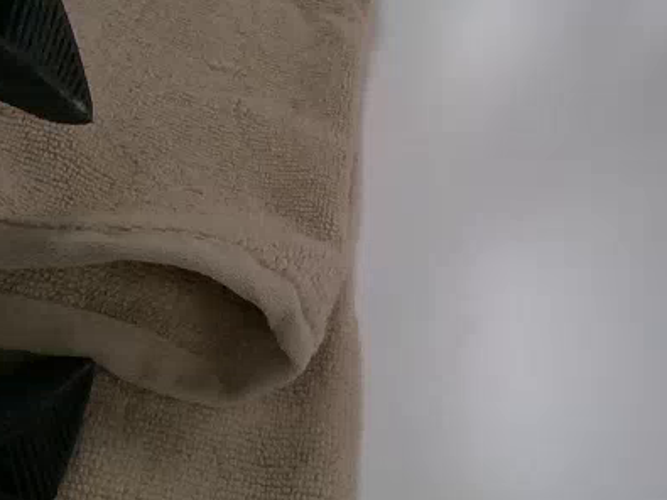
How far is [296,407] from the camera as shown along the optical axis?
0.22 m

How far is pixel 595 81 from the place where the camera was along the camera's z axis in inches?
17.65

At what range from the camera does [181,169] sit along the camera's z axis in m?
0.23

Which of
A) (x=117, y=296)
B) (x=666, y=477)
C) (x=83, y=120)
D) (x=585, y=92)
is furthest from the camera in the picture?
(x=585, y=92)

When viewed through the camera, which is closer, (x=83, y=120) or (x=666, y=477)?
(x=83, y=120)

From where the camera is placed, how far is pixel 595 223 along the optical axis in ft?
1.17

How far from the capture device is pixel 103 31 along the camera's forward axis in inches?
9.72

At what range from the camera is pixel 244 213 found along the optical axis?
23.8 centimetres

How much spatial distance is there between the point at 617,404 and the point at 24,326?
0.774 ft

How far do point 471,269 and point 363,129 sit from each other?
84 millimetres

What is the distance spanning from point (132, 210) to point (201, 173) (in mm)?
31

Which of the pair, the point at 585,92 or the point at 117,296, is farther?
the point at 585,92

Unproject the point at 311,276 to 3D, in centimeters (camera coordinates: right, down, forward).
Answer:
(-0.7, 0.9, 22.7)

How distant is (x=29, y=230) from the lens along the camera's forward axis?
19.5 cm

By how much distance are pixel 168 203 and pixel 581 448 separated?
0.608ft

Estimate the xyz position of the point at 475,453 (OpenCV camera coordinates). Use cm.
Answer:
(5.1, 7.4, 24.2)

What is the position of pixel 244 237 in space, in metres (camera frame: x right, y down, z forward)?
(-0.030, -0.004, 0.223)

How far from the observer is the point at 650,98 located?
469mm

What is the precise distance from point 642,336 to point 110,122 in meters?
0.26

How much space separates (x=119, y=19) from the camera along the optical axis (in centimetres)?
25.4

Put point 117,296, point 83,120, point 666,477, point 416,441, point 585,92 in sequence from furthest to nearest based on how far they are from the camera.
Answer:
point 585,92
point 666,477
point 416,441
point 117,296
point 83,120

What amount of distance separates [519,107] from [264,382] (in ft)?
0.84

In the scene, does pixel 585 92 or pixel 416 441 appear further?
pixel 585 92
